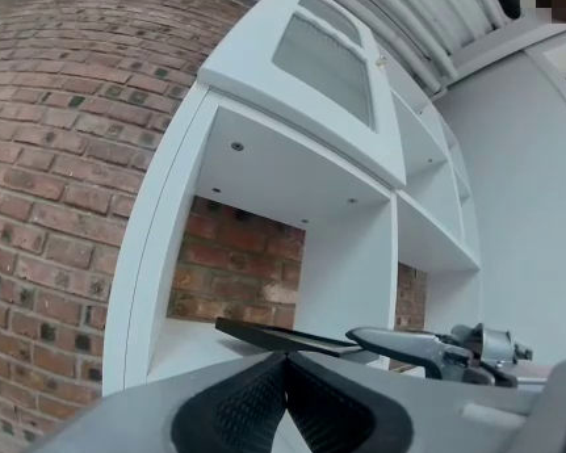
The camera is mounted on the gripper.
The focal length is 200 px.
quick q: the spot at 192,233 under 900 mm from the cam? Yes.
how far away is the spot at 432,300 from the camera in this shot 70.6 cm.
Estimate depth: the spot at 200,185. 32.9 cm.
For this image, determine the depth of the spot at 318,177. 26.5 cm.
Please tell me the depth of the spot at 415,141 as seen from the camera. 53.8 cm.
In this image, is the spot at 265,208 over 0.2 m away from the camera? Yes.
